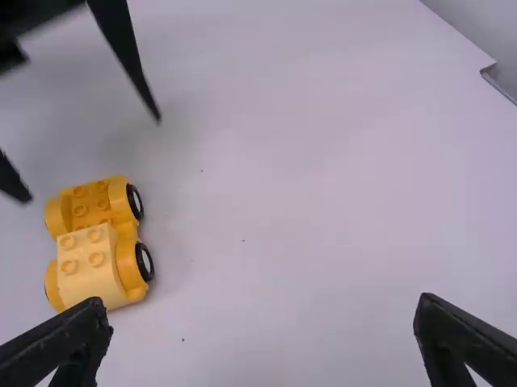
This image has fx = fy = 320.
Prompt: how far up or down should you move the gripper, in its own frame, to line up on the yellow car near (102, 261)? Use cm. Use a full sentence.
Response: In the gripper's frame, the vertical correction needed to align with the yellow car near (102, 261) is 4.4 centimeters down.

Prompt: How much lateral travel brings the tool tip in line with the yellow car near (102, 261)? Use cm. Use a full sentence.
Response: The lateral shift required before the jaws line up with the yellow car near (102, 261) is 9.5 centimeters to the left.

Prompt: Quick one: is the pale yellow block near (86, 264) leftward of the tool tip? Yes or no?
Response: Yes.

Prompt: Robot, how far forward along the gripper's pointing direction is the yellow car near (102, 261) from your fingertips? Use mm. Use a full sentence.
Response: Along the tool axis, the yellow car near (102, 261) sits beyond the tool tip by 82 millimeters.

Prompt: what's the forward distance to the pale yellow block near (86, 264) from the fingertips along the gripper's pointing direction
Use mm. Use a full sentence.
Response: The forward offset of the pale yellow block near (86, 264) from the gripper's fingertips along the gripper's pointing direction is 82 millimeters.

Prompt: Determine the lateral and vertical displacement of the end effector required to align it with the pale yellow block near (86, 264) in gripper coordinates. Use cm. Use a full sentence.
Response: To center the pale yellow block near (86, 264) on the tool axis, the gripper moves 10.5 centimeters to the left and 4.6 centimeters down.

